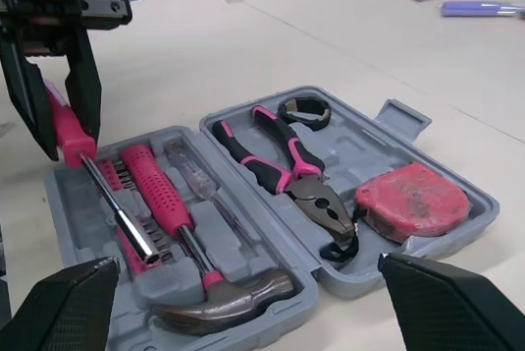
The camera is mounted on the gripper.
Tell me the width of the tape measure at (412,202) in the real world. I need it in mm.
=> Approximately 62 millimetres.
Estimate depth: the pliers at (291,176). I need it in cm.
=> Somewhere near 27.7 centimetres.
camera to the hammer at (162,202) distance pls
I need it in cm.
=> I'd say 26.0 centimetres.
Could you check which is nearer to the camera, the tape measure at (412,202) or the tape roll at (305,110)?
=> The tape measure sits closer.
